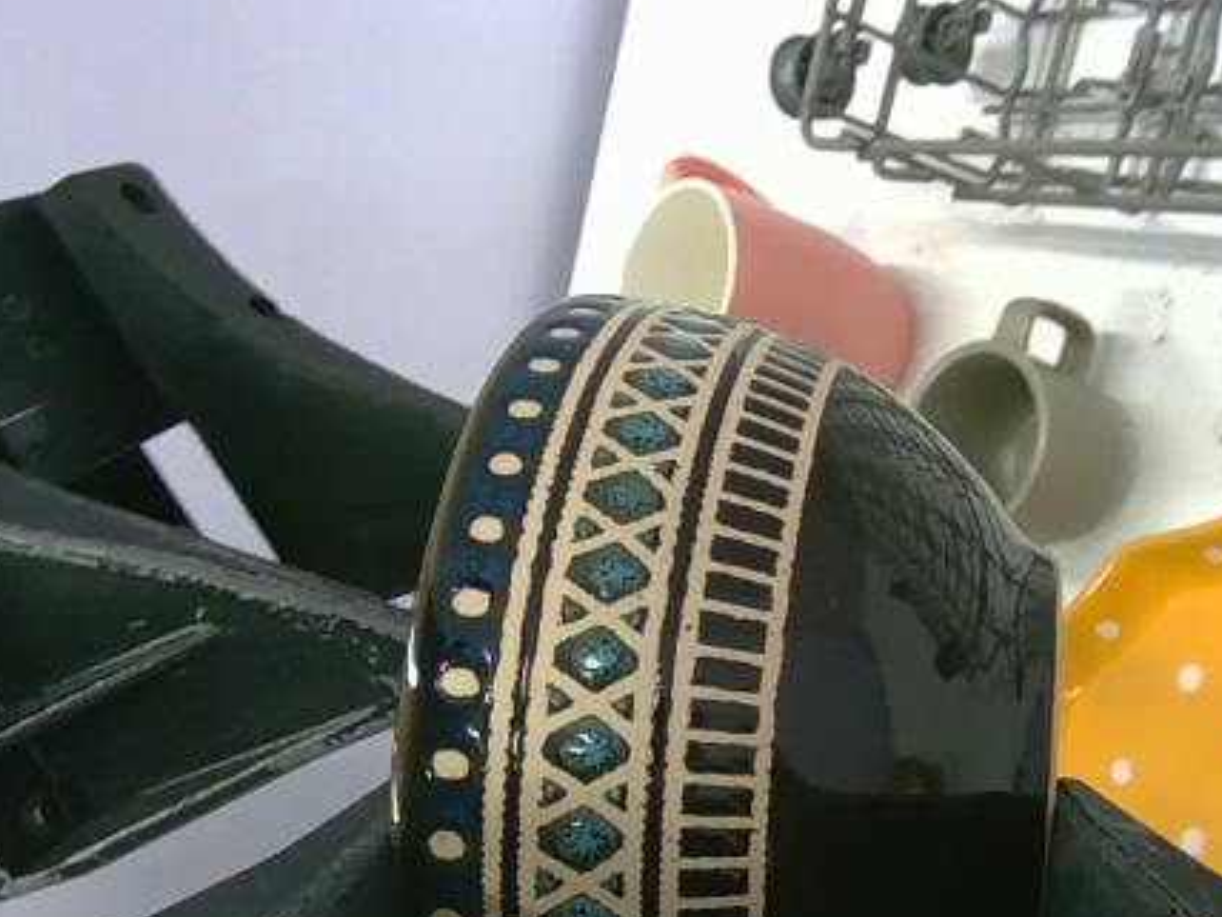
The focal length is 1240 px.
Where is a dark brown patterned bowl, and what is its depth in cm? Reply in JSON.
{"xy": [732, 715], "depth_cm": 11.2}
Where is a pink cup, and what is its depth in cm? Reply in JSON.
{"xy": [732, 258], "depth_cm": 44.3}
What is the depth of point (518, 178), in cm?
73.0
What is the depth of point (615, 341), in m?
0.13
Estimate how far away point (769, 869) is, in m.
0.11
